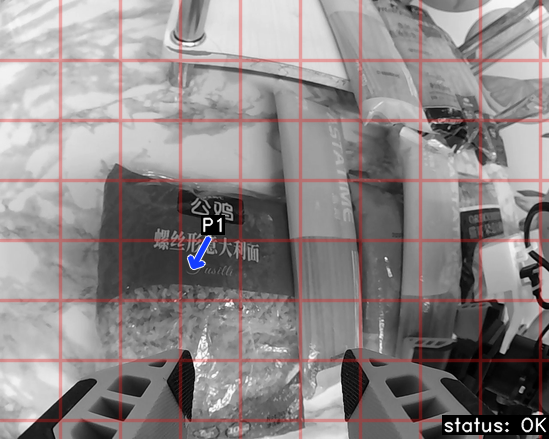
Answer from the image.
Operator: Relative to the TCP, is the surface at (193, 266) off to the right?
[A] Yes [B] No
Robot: B
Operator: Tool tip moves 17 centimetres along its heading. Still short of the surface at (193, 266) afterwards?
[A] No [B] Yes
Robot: A
